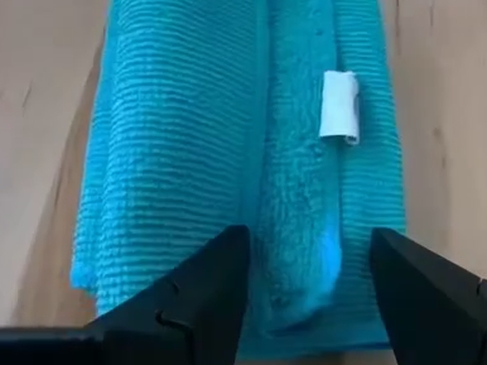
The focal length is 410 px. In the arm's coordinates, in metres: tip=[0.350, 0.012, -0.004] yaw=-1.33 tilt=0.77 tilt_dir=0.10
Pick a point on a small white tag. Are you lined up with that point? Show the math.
Small white tag: pixel (340, 106)
Where the gripper would land if lowered straight down: (315, 248)
Error right in the picture: about 0.005 m
Error up in the picture: about 0.036 m
Picture right, in the arm's axes = (cos(yaw), sin(yaw)) = (cos(-1.33), sin(-1.33)) = (0.238, -0.971)
Picture up, in the arm's axes = (-sin(yaw), cos(yaw)) = (0.971, 0.238)
Move = error right * picture right + error up * picture up = 0.005 * (0.238, -0.971) + 0.036 * (0.971, 0.238) = (0.036, 0.004) m
New position = tip + move = (0.350, 0.012) + (0.036, 0.004) = (0.386, 0.016) m
Distance to move = sqrt(0.036^2 + 0.004^2) = 0.036 m
Lined up (within 0.02 m)? 0.036 >= 0.02, so no
